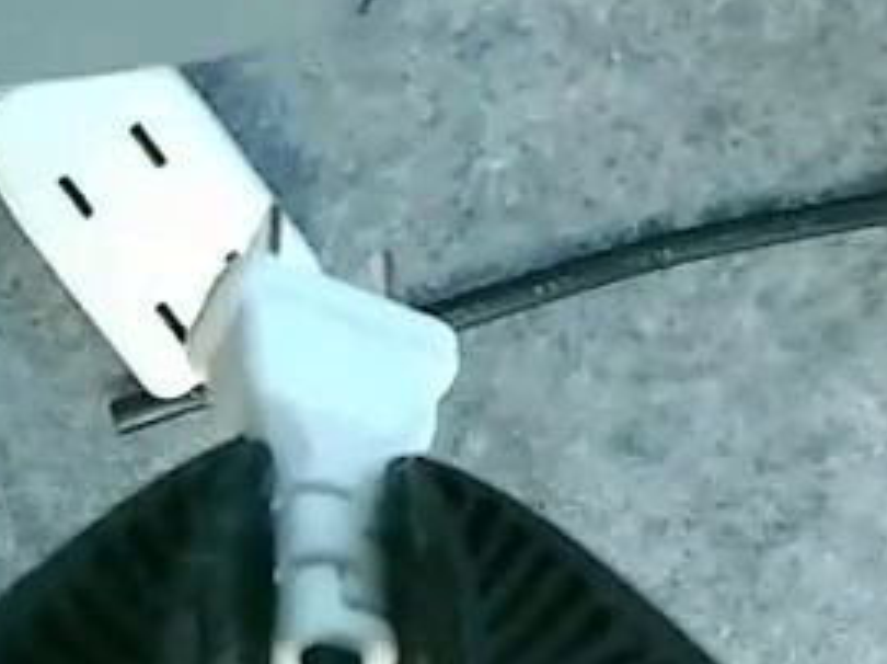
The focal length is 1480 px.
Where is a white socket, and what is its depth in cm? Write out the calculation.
Position in the image: (123, 205)
Edges: (52, 267), (232, 135)
Apparent span = √((232 − 52)² + (267 − 135)²) = 223 px
Actual span ≈ 3.1 cm
Depth = focal length × actual span / apparent span = 1480 × 3.1 / 223 = 20.6 cm
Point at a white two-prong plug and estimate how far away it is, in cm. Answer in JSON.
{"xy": [340, 369], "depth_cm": 14.3}
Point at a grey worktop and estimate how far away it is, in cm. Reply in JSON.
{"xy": [730, 24], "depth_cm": 23.2}
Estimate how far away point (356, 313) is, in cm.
15.1
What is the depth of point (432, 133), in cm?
22.8
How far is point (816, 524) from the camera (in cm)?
24.0
